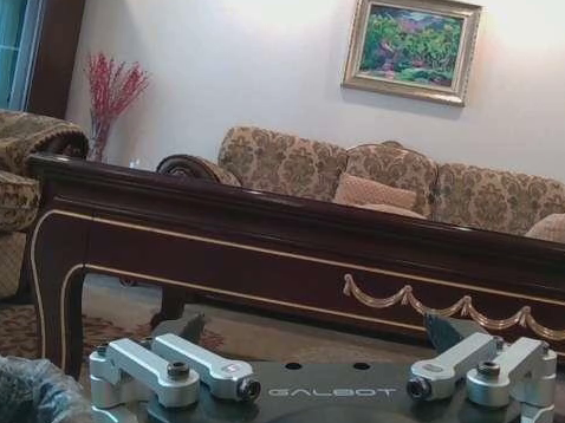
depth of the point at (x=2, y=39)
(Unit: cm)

About 287.3 centimetres

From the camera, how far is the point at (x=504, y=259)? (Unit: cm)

About 83.1 centimetres

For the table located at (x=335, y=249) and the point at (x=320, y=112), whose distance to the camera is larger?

The point at (x=320, y=112)

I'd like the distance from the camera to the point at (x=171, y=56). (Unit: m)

About 3.130 metres

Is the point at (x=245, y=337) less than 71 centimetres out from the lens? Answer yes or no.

No

